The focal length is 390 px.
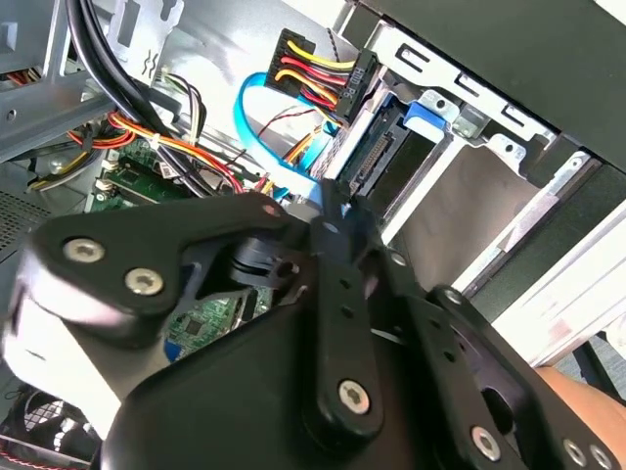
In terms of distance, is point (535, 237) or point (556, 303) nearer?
point (535, 237)

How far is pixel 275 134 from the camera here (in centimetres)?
32.6

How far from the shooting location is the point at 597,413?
40.1 centimetres

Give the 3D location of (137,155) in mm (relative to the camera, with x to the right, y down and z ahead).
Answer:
(-147, -65, 325)

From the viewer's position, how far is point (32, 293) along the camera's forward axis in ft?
0.222

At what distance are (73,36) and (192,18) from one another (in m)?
0.131

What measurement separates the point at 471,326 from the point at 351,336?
0.154 feet

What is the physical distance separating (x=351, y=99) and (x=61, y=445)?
1.170 feet

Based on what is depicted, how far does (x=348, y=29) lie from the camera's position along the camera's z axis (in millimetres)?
133

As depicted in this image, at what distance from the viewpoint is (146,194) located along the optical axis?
0.305 meters

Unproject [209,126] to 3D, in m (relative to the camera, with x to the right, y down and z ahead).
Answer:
(-0.086, -0.089, 0.326)

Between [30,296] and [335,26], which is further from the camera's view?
[335,26]

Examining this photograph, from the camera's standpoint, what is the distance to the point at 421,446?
0.069m

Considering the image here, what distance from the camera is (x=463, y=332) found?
106mm

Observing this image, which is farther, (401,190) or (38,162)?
(38,162)

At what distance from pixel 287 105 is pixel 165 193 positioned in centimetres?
12.2

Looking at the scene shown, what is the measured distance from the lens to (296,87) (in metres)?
0.159
